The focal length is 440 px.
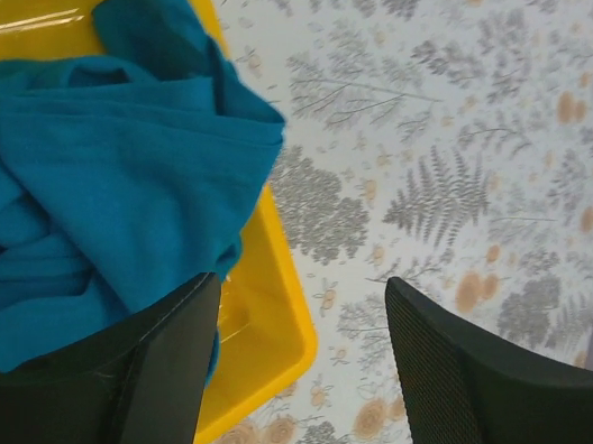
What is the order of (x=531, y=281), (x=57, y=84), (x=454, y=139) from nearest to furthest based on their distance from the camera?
(x=57, y=84) < (x=454, y=139) < (x=531, y=281)

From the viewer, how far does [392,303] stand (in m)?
0.134

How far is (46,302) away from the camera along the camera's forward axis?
0.176 meters

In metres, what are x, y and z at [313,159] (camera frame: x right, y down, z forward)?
(0.013, -0.046, 0.328)

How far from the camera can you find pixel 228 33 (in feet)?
0.909

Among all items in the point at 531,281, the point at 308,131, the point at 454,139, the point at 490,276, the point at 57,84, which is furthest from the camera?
the point at 531,281

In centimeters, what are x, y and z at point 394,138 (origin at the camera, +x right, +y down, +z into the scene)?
(8.3, -7.1, 37.3)

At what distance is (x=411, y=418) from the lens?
4.33 inches

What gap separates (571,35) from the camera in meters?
0.512

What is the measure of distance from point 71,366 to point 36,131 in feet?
0.447

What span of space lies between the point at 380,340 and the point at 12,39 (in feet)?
1.136

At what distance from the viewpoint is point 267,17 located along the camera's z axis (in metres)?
0.290

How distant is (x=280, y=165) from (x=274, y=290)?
0.311 ft

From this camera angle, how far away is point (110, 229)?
0.188 metres

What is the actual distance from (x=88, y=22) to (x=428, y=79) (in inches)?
10.77

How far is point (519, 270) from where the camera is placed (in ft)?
1.735

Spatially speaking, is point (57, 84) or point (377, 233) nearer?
point (57, 84)

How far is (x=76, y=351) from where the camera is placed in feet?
0.269

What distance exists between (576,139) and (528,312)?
0.760ft

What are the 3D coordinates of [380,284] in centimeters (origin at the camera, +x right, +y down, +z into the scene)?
(7.5, 5.5, 39.0)

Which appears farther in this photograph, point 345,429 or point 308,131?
point 345,429

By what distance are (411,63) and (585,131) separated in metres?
0.347

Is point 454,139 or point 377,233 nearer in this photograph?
point 377,233
